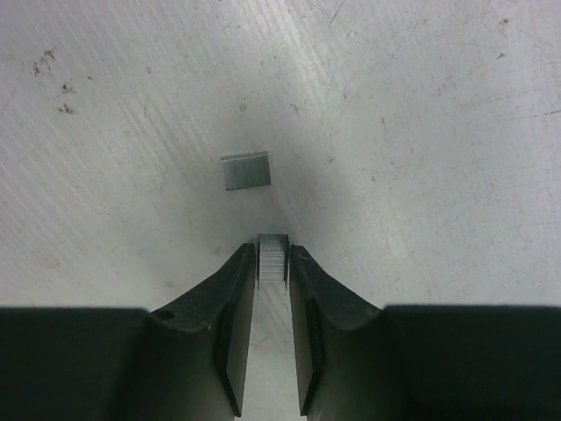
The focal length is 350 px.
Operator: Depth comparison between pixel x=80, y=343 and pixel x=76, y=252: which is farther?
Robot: Pixel x=76, y=252
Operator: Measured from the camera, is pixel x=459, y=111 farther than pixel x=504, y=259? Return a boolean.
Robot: False
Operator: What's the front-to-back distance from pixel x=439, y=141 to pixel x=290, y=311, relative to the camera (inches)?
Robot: 0.9 in
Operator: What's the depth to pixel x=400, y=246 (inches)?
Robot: 6.0 in
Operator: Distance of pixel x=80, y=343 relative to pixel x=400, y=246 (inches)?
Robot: 5.6 in
